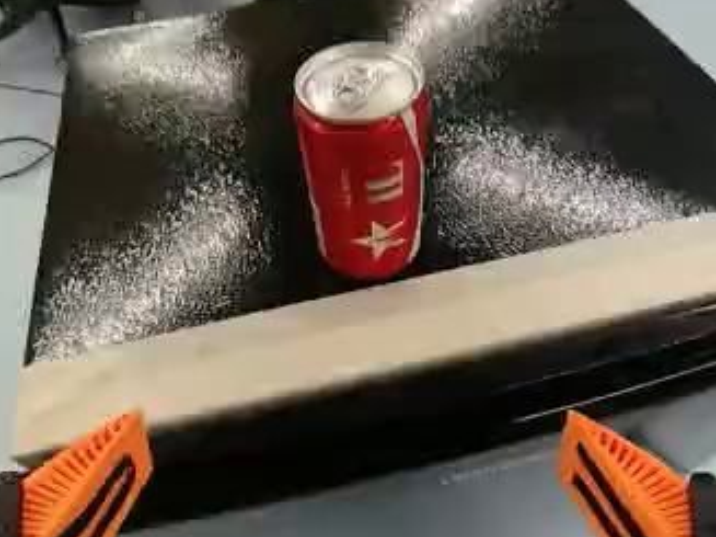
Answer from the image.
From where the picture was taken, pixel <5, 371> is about 115.1 cm away.
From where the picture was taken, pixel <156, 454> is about 25.0 cm away.
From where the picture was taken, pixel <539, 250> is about 30.5 cm away.
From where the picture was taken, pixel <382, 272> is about 29.0 cm away.
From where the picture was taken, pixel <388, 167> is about 23.3 cm away.
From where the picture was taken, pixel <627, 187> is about 33.1 cm away.
